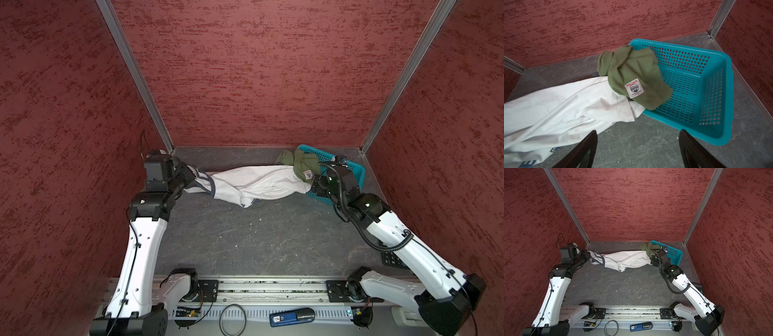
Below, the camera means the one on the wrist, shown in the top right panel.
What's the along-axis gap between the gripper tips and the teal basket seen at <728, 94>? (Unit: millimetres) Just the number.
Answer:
130
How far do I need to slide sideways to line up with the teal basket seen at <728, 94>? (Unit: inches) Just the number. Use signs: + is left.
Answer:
-9.0
